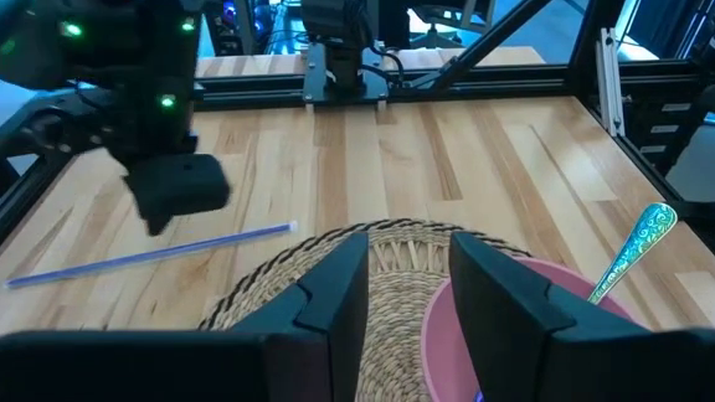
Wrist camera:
how much further forward from fingertips to the teal patterned spoon at (632, 247)
Report lengths in metres. Tell me briefly.
0.155m.
Find the left/right offset of the teal patterned spoon at (632, 247) relative to the tips of the gripper. Report lengths in metres. Answer in a sentence.
It comes to 0.172m right.
